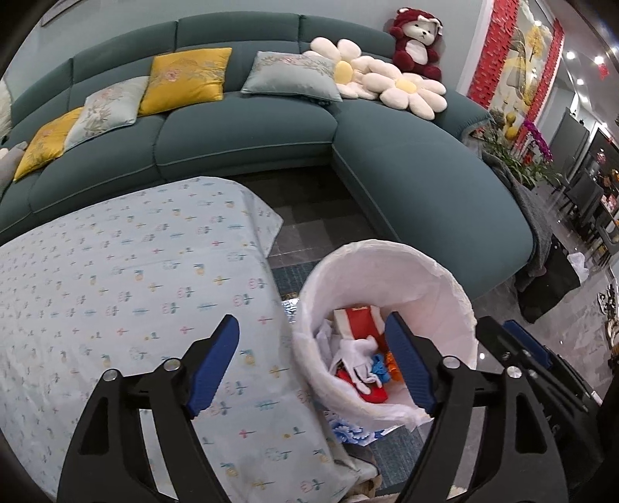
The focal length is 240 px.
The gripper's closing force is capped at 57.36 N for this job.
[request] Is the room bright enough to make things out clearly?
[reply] Yes, the room is well lit and the main objects are easy to see.
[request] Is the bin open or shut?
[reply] Open at the top
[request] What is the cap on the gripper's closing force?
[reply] The closing force is capped at 57.36 N.
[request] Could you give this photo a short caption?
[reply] A robot gripper hovers over a lined bin of rubbish beside a covered table and a curved green sofa.
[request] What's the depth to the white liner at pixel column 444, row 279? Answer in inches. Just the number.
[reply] 12.5
